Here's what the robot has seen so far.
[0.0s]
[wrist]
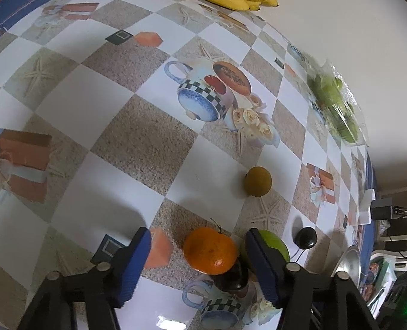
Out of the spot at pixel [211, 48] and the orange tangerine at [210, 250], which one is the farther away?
spot at pixel [211, 48]
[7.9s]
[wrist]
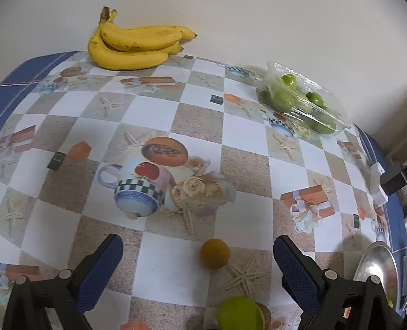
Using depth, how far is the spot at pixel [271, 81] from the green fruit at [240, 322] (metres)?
0.352
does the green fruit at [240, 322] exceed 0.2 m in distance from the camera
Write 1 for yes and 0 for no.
0
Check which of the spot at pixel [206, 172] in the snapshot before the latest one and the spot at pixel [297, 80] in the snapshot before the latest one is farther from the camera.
spot at pixel [297, 80] in the snapshot before the latest one
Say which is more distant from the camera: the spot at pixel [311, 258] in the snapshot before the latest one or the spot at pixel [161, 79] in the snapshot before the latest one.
spot at pixel [311, 258] in the snapshot before the latest one
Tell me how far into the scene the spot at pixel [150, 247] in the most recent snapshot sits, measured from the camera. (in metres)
0.149
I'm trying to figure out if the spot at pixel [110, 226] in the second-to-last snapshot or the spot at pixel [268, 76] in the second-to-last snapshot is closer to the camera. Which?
spot at pixel [110, 226] in the second-to-last snapshot
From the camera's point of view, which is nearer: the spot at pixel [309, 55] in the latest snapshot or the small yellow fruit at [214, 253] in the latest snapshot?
small yellow fruit at [214, 253] in the latest snapshot
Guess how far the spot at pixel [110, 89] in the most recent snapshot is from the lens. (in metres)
0.253
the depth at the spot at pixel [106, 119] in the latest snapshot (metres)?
0.217
